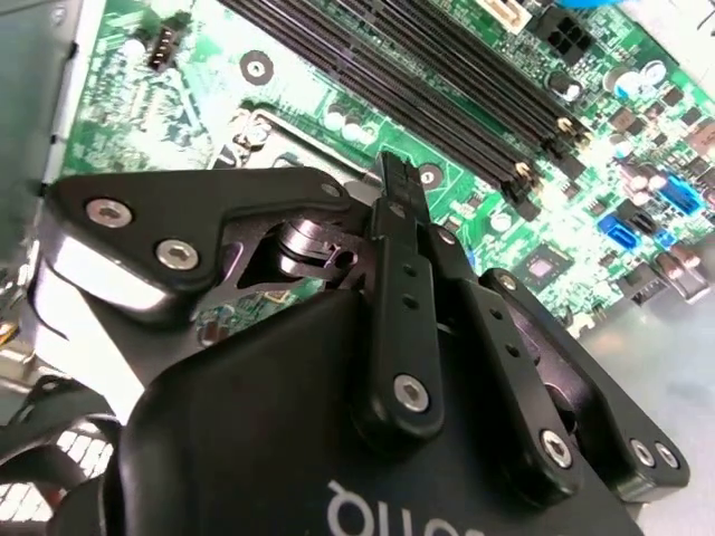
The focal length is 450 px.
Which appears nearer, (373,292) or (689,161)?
(373,292)

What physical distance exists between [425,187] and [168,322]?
12.9 cm

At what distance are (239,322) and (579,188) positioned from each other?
172mm

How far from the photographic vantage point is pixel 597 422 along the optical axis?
0.099 meters

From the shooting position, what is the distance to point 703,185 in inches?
6.91

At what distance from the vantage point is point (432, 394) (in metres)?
0.072

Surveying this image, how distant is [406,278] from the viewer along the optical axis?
9.7 cm

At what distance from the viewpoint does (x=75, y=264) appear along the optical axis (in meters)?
0.070

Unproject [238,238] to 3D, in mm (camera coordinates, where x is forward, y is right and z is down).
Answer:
(99, -26, -6)

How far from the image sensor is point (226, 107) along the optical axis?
16.1cm

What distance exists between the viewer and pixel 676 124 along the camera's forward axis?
16.1cm

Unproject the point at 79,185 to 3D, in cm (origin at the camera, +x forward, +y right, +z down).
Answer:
(7.5, -4.7, -1.4)

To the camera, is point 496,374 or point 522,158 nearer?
point 496,374

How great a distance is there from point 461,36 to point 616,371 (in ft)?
0.637

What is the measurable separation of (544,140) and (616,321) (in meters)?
0.114

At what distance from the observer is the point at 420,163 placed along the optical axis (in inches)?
6.87

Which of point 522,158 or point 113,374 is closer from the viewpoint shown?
point 113,374

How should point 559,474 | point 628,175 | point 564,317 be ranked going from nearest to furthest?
point 559,474
point 628,175
point 564,317

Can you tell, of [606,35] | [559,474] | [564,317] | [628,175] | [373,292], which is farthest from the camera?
[564,317]

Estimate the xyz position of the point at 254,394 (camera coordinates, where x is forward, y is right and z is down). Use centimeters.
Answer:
(6.4, -1.5, 1.9)

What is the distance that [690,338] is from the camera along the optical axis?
214 mm

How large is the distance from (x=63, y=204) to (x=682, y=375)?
0.268 meters

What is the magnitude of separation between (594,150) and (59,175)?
205 millimetres
